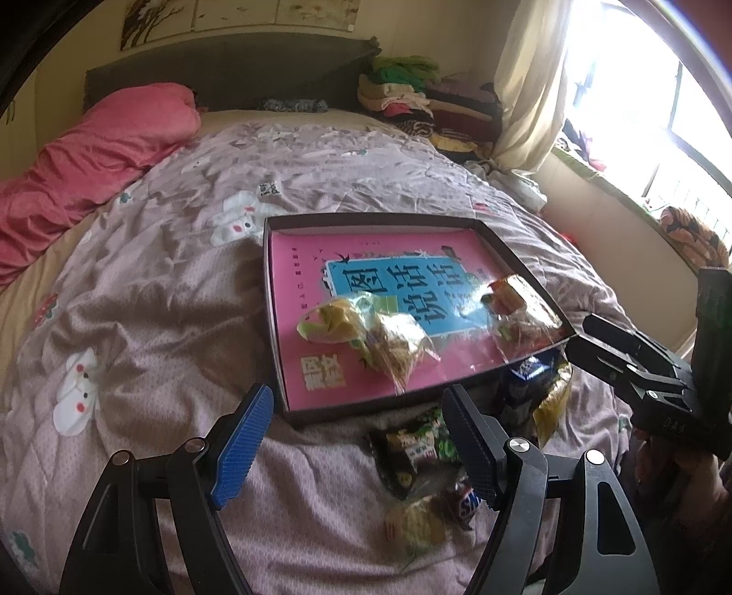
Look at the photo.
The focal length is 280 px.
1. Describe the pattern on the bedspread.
The bedspread is greyish-pink with small dark marks and white cartoon figures that have red spots.
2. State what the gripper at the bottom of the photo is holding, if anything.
The gripper at the bottom is open and isn't holding anything.
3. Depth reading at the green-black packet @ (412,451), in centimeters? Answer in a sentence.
The depth of the green-black packet @ (412,451) is 16.0 cm.
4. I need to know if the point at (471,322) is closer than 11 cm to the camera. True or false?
False
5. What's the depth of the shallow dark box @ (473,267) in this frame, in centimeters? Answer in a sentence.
In camera coordinates, the shallow dark box @ (473,267) has a depth of 33.8 cm.
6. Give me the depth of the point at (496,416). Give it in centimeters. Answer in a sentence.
The point at (496,416) is at a depth of 20.1 cm.
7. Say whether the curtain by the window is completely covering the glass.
No, the curtain is pulled aside and bright light comes through the glass.
